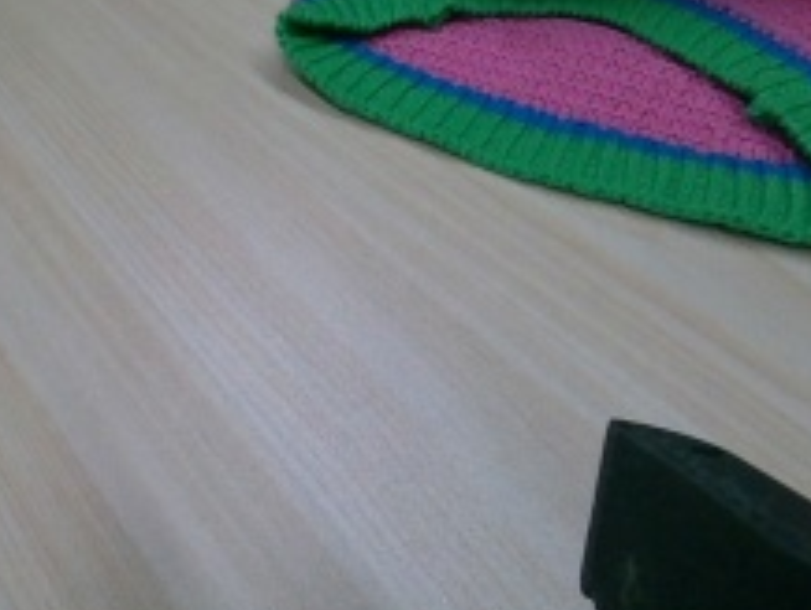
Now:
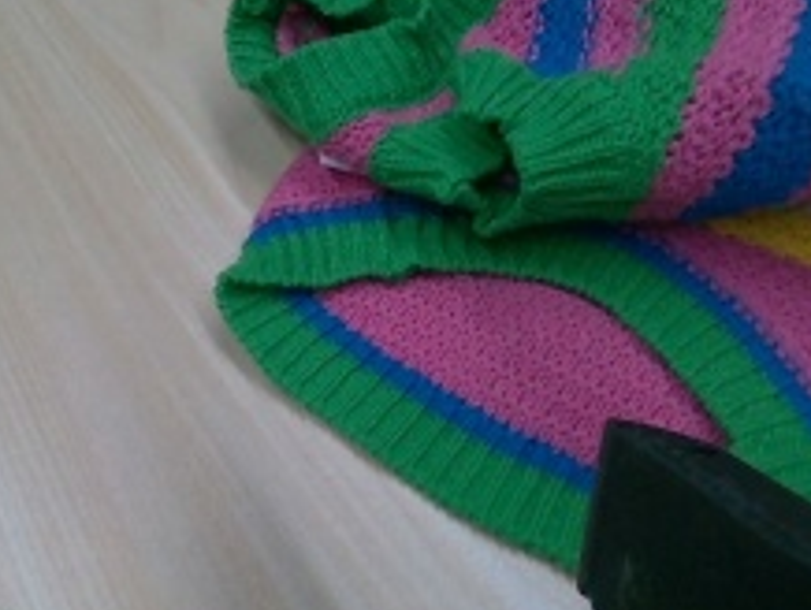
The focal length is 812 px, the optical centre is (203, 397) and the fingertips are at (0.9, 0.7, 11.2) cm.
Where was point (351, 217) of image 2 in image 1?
out of view
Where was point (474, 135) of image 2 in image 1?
out of view
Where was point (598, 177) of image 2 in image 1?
out of view
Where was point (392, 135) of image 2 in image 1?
out of view
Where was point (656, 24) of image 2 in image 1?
out of view
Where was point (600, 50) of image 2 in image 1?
out of view
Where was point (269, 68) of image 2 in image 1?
out of view
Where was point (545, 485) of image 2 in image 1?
[601, 149]
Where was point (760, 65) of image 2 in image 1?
out of view
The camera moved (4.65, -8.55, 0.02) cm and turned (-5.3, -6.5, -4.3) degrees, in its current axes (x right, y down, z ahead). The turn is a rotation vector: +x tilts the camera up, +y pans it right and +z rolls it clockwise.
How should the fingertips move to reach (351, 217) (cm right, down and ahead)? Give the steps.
In image 1: out of view, so can't triangulate
Estimated depth ≈ 20.3 cm
Right of the camera = (x − centre x) × depth / focal length = (351 − 203) × 20.3 / 812 = 3.7 cm
Down from the camera = (y − centre y) × depth / focal length = (217 − 397) × 20.3 / 812 = -4.5 cm
From the fingertips = (right, down, depth) − fingertips = (3.7, -4.5, 20.3) − (0.9, 0.7, 11.2) = (2.8, -5.2, 9.1) cm
Would closing now pinch that exact spot? no
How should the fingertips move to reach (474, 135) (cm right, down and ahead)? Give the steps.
In image 1: out of view, so can't triangulate
Estimated depth ≈ 18.5 cm
Right of the camera = (x − centre x) × depth / focal length = (474 − 203) × 18.5 / 812 = 6.2 cm
Down from the camera = (y − centre y) × depth / focal length = (135 − 397) × 18.5 / 812 = -6.0 cm
From the fingertips = (right, down, depth) − fingertips = (6.2, -6.0, 18.5) − (0.9, 0.7, 11.2) = (5.3, -6.7, 7.3) cm
Would closing now pinch that exact spot? no
